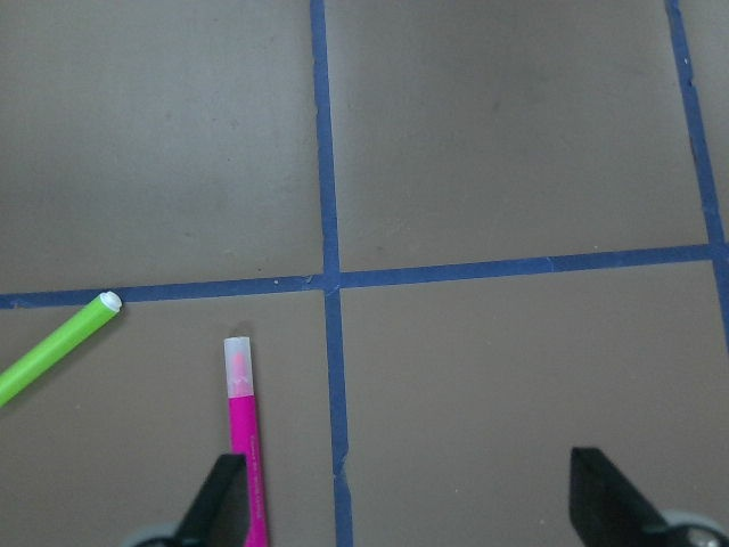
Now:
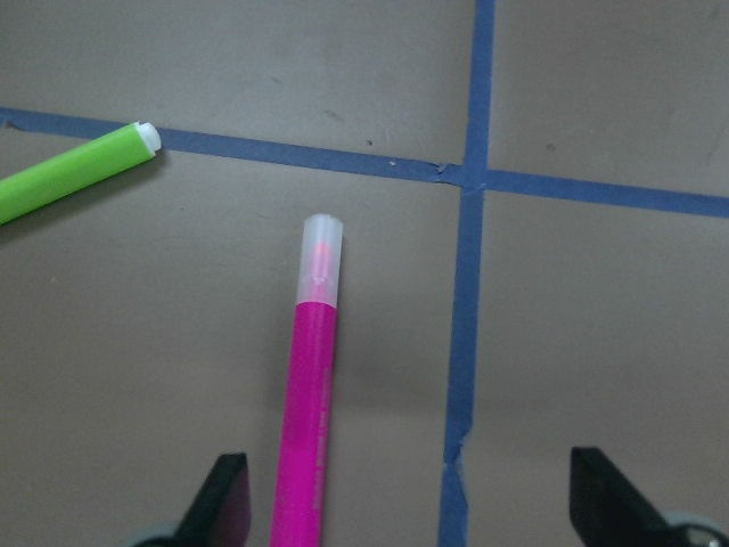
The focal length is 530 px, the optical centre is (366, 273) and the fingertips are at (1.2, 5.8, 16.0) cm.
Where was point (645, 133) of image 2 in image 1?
[446, 222]
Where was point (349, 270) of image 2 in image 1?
[259, 364]
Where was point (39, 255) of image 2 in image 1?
[65, 392]
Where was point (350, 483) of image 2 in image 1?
[279, 497]
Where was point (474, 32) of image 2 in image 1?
[319, 164]
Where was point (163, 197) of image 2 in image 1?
[130, 339]
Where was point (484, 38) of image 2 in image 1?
[327, 168]
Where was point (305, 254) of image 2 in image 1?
[228, 365]
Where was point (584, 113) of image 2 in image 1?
[402, 215]
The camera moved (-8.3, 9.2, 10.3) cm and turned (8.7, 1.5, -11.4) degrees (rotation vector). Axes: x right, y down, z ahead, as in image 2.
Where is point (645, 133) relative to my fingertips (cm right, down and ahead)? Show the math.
In image 1: (446, 222)
Lens distortion: small
Without the rotation = (446, 222) rotated by (-8.7, -1.5, 11.4) degrees = (432, 318)
Parallax in x = 432 − 645 = -213 px
Pixels from centre = 432 − 366 = 66 px
Depth = (focal length × move right − pixels from centre × move ahead) ÷ parallax = (530 × (-8.3) − 66 × 10.3) ÷ (-213) = (-4399 − 679.8) ÷ (-213) = -5078.8 ÷ (-213) = 23.8 cm
Right of the camera = (x − centre x) × depth ÷ focal length = (645 − 366) × 23.8 ÷ 530 = 12.5 cm
Down from the camera = (y − centre y) × depth ÷ focal length = (133 − 273) × 23.8 ÷ 530 = -6.3 cm
Offset = (right, down, depth) − fingertips = (12.5, -6.3, 23.8) − (1.2, 5.8, 16.0) = (11.3, -12.1, 7.8) cm
Would closing now pinch that exact spot? no
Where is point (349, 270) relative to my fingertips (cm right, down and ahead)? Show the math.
In image 1: (259, 364)
Lens distortion: small
Without the rotation = (259, 364) rotated by (-8.7, -1.5, 11.4) degrees = (216, 424)
Parallax in y = 424 − 270 = 154 px
Pixels from centre = 424 − 273 = 151 px
Depth = (focal length × move down − pixels from centre × move ahead) ÷ parallax = (530 × 9.2 − 151 × 10.3) ÷ 154 = (4876 − 1555.3) ÷ 154 = 3320.7 ÷ 154 = 21.6 cm
Right of the camera = (x − centre x) × depth ÷ focal length = (349 − 366) × 21.6 ÷ 530 = -0.7 cm
Down from the camera = (y − centre y) × depth ÷ focal length = (270 − 273) × 21.6 ÷ 530 = -0.1 cm
Offset = (right, down, depth) − fingertips = (-0.7, -0.1, 21.6) − (1.2, 5.8, 16.0) = (-1.9, -5.9, 5.6) cm
Would closing now pinch that exact spot? no
